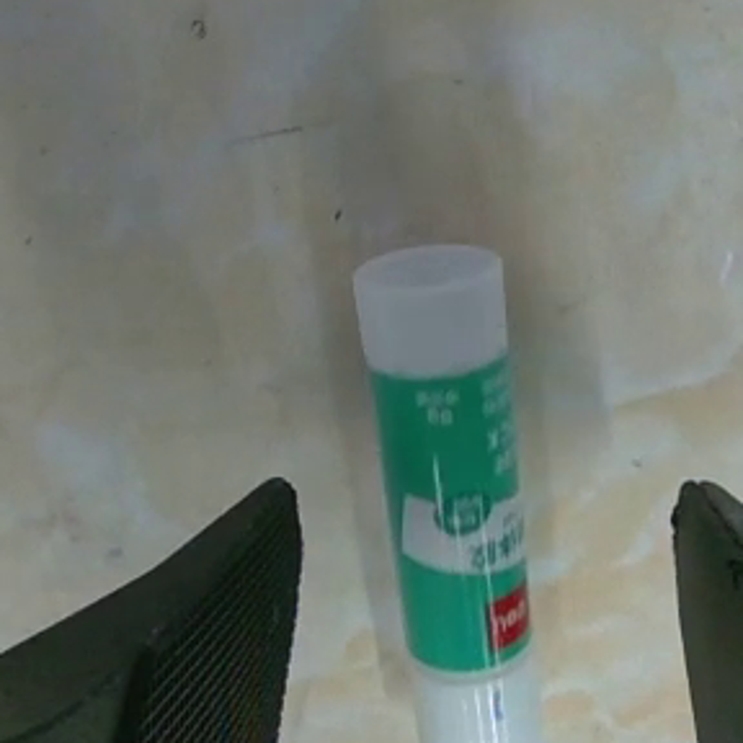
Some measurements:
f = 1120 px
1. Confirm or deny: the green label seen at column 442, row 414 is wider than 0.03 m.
no
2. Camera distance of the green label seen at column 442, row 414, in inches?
5.7 in
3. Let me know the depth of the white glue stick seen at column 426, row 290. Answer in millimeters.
141 mm
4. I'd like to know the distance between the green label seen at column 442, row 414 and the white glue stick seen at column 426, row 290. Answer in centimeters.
1.7 cm
